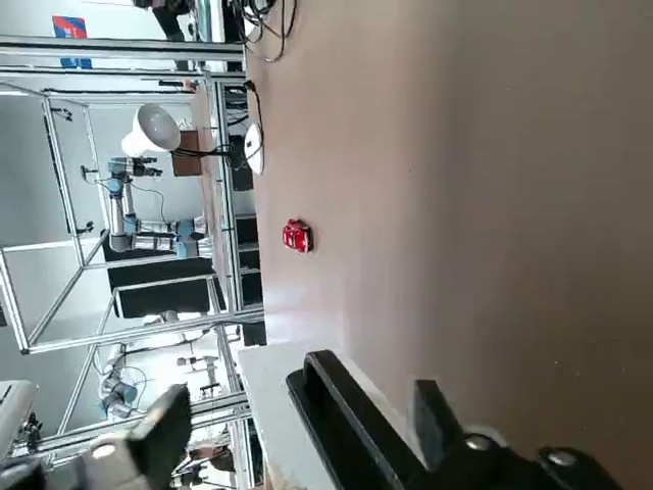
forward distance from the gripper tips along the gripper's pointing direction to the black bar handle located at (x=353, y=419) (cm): 2
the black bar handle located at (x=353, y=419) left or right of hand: right
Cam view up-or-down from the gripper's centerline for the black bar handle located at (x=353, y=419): down
